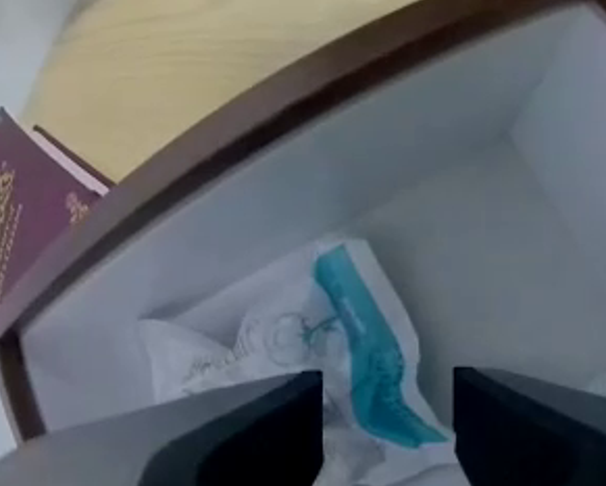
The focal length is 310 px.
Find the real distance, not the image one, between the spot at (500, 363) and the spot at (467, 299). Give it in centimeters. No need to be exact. 3 centimeters.
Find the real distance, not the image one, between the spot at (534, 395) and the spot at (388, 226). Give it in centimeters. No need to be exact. 8 centimeters.
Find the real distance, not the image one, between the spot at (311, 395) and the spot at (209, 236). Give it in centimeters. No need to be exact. 5 centimeters.
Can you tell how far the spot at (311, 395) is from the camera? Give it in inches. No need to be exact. 3 inches.
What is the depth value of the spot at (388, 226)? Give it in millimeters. 126 millimeters.
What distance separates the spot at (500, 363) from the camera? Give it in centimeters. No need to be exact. 11 centimeters.
